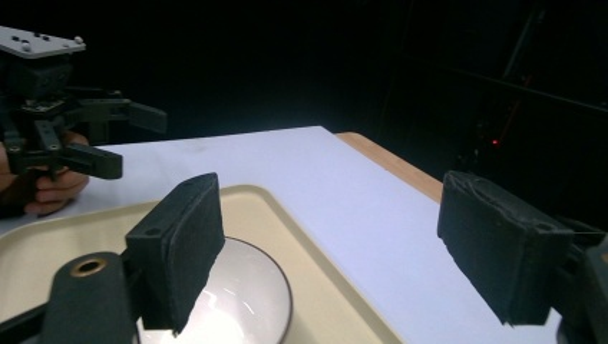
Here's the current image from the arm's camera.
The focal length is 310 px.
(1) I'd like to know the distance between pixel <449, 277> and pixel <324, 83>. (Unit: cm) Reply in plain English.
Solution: 99.7 cm
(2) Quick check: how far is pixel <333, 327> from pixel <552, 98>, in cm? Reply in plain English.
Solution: Roughly 104.9 cm in a straight line.
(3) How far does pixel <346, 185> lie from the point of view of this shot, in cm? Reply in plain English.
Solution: Somewhere near 46.2 cm.
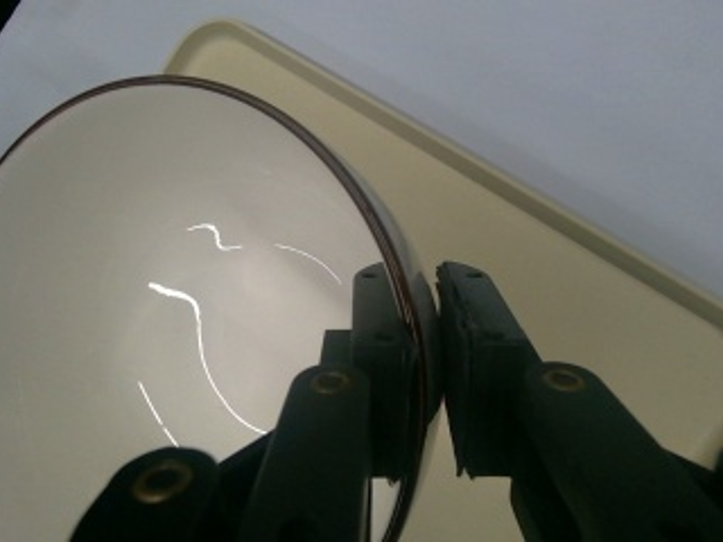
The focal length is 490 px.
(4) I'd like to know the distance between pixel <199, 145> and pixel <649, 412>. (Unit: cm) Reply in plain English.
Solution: 21.5 cm
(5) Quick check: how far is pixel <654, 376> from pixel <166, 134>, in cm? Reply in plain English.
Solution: Roughly 21.9 cm in a straight line.
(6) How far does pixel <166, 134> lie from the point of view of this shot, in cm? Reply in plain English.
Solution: Somewhere near 12.1 cm.
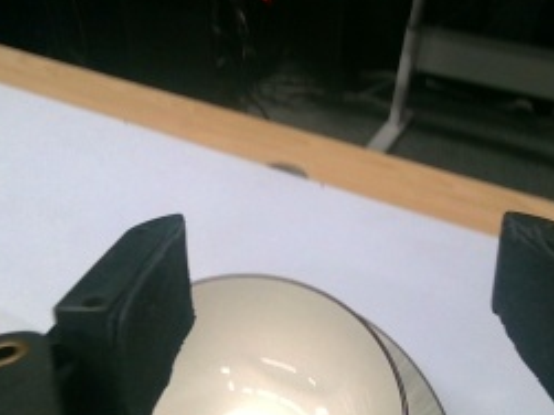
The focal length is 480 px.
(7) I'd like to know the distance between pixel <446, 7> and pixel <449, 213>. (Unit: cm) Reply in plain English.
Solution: 138.6 cm
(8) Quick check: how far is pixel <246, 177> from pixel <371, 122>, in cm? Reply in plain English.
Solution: Roughly 152.1 cm in a straight line.
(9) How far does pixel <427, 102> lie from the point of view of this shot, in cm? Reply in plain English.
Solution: Somewhere near 197.8 cm.
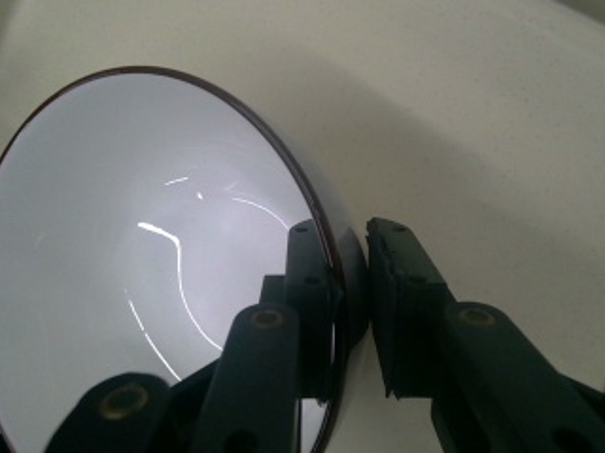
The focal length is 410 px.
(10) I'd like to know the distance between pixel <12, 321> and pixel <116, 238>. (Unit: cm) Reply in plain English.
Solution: 4.4 cm
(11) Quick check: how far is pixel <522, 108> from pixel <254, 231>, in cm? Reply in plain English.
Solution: Roughly 9.1 cm in a straight line.
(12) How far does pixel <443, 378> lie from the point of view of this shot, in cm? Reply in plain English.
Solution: Somewhere near 6.7 cm.
